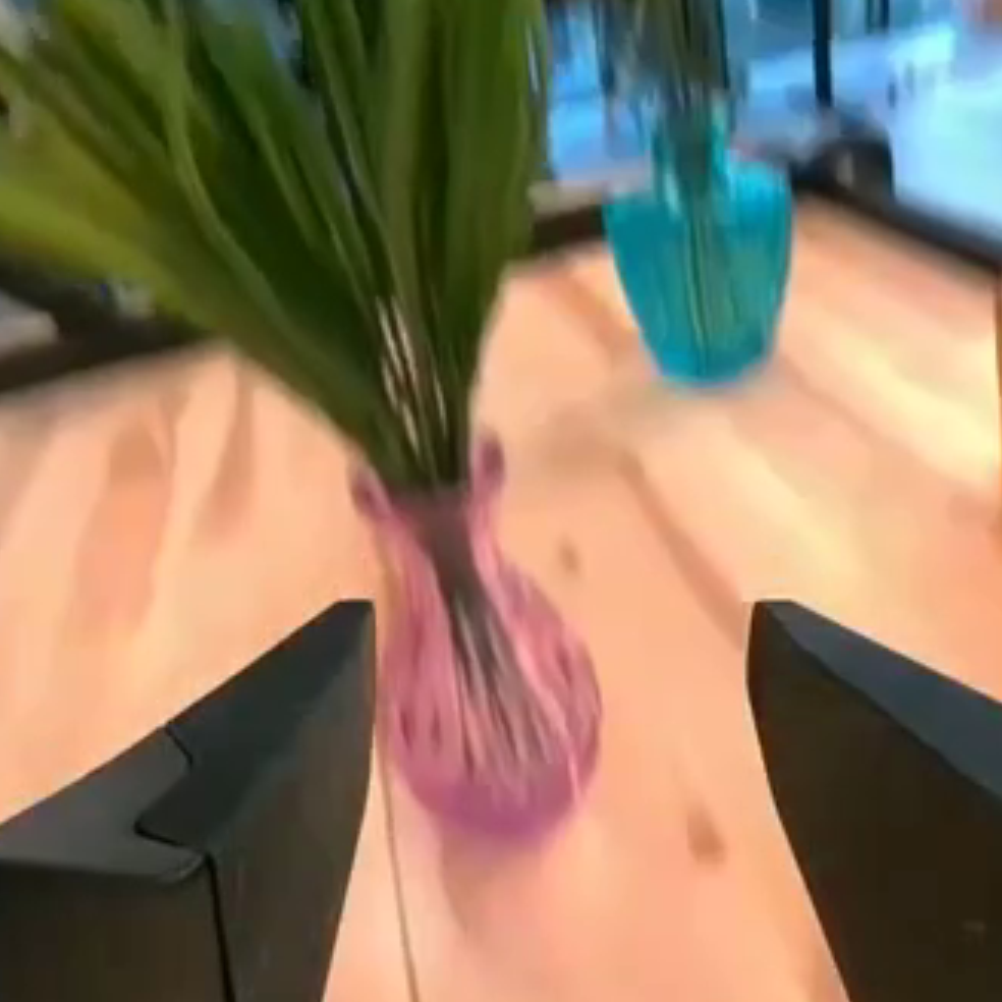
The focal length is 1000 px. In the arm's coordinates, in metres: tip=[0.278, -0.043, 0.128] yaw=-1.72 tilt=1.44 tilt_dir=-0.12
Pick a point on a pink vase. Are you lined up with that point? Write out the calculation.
Pink vase: pixel (484, 676)
Going straight down, the gripper lands: below the picture
Gap right in the picture ≈ -0.028 m
Gap up in the picture ≈ 0.102 m
Picture right, in the arm's axes = (cos(yaw), sin(yaw)) = (cos(-1.72), sin(-1.72)) = (-0.149, -0.989)
Picture up, in the arm's axes = (-sin(yaw), cos(yaw)) = (0.989, -0.149)
Move = gap right × picture right + gap up × picture up = -0.028 × (-0.149, -0.989) + 0.102 × (0.989, -0.149) = (0.105, 0.012) m
Goal = tip + move = (0.278, -0.043) + (0.105, 0.012) = (0.383, -0.031) m
Distance to move = √(0.105² + 0.012²) = 0.106 m
Lined up (within 0.02 m)? 0.106 ≥ 0.02, so no
